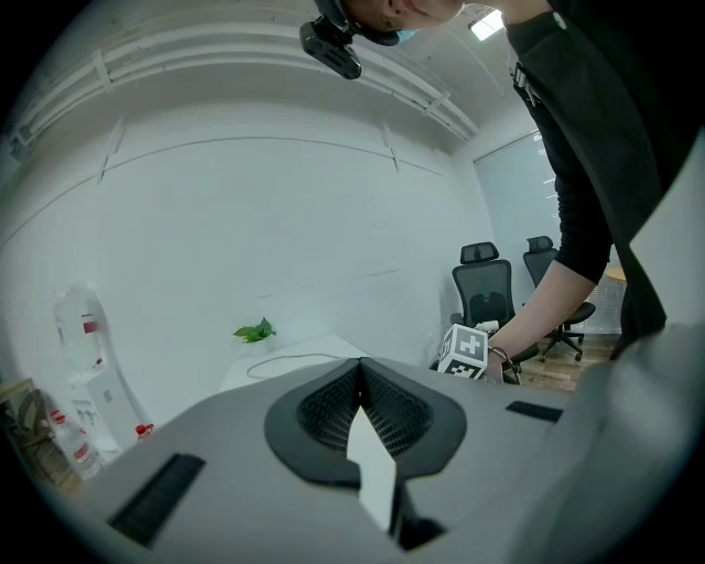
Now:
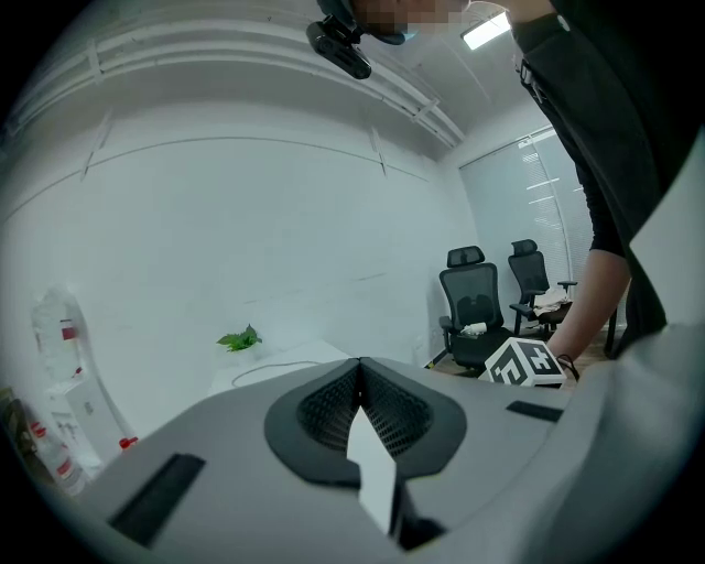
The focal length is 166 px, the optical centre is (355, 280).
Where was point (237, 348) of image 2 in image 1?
[252, 340]
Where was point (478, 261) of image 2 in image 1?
[492, 258]
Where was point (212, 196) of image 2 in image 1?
[227, 196]
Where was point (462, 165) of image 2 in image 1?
[476, 159]
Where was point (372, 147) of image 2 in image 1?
[384, 142]
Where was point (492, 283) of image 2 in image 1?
[506, 280]
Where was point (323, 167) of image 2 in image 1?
[334, 165]
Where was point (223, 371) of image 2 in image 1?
[238, 362]
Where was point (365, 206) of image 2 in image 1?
[377, 202]
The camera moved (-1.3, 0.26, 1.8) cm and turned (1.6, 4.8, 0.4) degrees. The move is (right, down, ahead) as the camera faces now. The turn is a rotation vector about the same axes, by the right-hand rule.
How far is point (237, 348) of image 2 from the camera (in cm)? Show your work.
Same point in image 1: (252, 340)
Lens distortion: too large to triangulate
Depth ≈ 65.9 cm
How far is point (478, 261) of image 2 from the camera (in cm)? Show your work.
Same point in image 1: (492, 258)
Lens distortion: too large to triangulate
Depth ≈ 133.5 cm
